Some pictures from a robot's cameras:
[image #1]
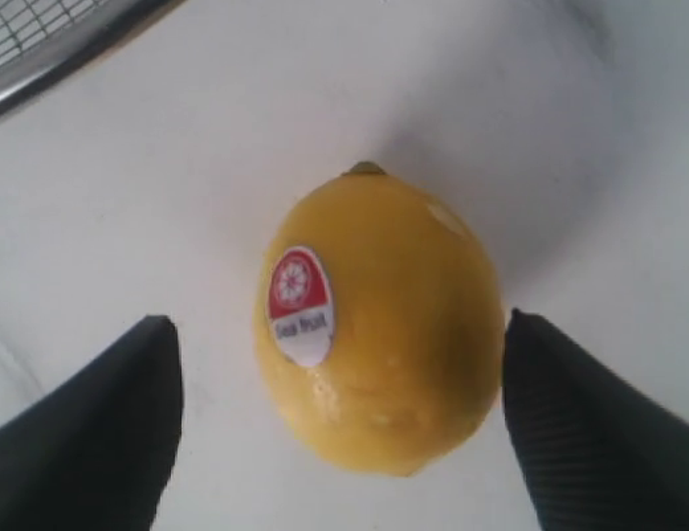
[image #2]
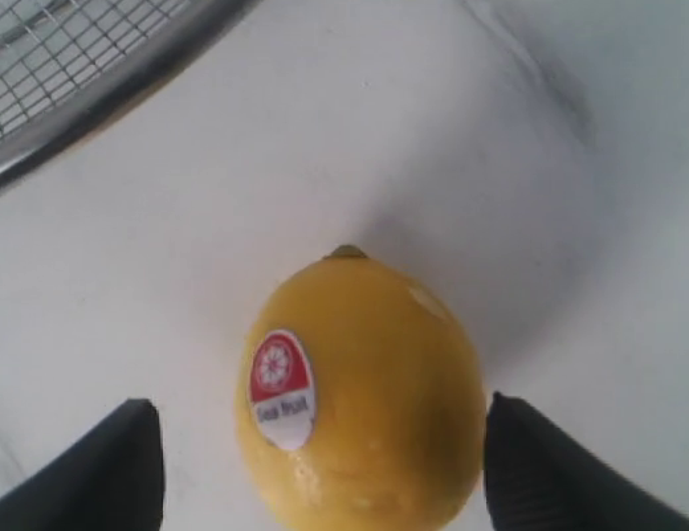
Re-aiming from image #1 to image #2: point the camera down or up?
up
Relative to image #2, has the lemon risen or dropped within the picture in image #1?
risen
